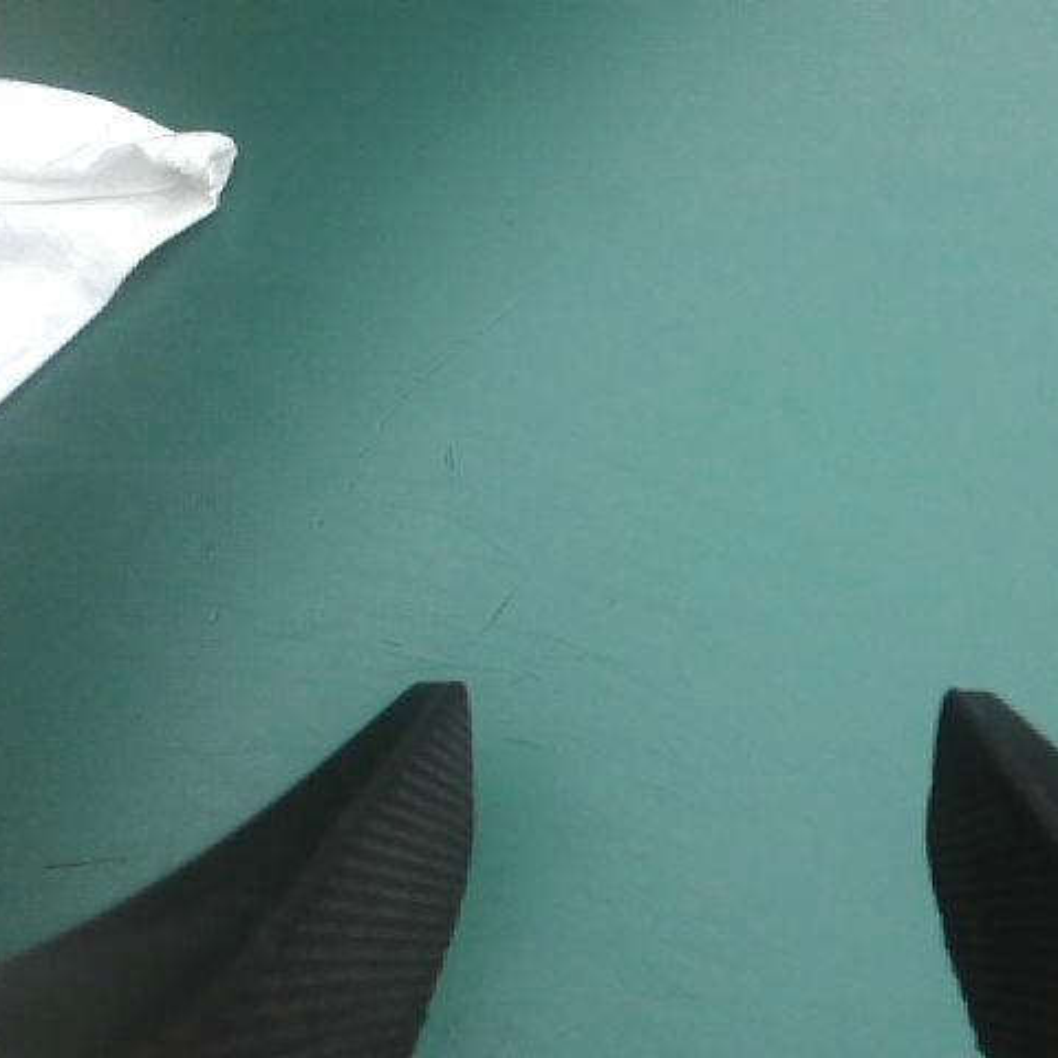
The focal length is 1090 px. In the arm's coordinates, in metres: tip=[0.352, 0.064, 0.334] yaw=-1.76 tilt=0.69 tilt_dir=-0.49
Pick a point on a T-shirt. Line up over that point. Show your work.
T-shirt: at (78, 199)
Spot straight below the gripper: (502, 784)
Error right in the picture ≈ -0.152 m
Error up in the picture ≈ 0.183 m
Picture right, in the arm's axes = (cos(yaw), sin(yaw)) = (cos(-1.76), sin(-1.76)) = (-0.188, -0.982)
Picture up, in the arm's axes = (-sin(yaw), cos(yaw)) = (0.982, -0.188)
Move = error right · picture right + error up · picture up = -0.152 · (-0.188, -0.982) + 0.183 · (0.982, -0.188) = (0.208, 0.115) m
New position = tip + move = (0.352, 0.064) + (0.208, 0.115) = (0.560, 0.179) m
Length of the move = √(0.208² + 0.115²) = 0.238 m
Lined up before the move (within 0.02 m)? 0.238 ≥ 0.02, so no
